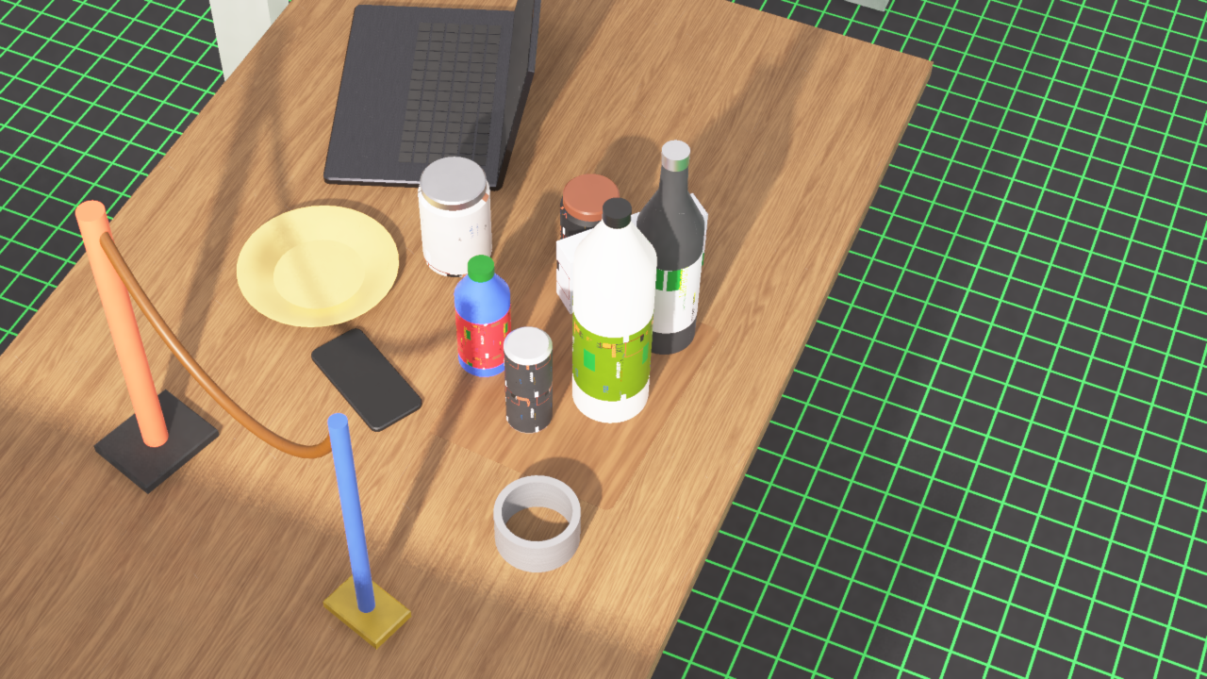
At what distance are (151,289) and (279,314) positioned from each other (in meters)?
0.170

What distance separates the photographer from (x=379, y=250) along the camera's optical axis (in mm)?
2232

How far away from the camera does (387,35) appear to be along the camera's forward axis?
8.123 feet

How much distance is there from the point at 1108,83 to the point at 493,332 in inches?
74.99

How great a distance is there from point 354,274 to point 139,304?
0.440 m

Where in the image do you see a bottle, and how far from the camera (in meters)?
(674, 251), 2.014 meters

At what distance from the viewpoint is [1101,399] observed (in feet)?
10.060

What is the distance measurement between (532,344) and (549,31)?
2.191ft

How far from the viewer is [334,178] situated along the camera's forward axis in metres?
2.308

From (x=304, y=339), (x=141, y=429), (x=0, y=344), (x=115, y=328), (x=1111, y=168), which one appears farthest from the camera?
(x=1111, y=168)

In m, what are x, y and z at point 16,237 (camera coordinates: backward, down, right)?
(-3.245, -0.181, -1.037)

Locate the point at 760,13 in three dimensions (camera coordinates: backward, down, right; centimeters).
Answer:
(-253.6, -45.0, 21.7)

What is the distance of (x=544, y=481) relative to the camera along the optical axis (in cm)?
198.2

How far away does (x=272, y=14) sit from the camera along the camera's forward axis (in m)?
3.288

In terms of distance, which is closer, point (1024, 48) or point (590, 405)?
point (590, 405)

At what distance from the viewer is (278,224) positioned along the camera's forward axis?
224.9cm

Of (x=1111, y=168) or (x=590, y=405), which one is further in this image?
(x=1111, y=168)

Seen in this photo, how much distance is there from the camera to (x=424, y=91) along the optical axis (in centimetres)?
240.8
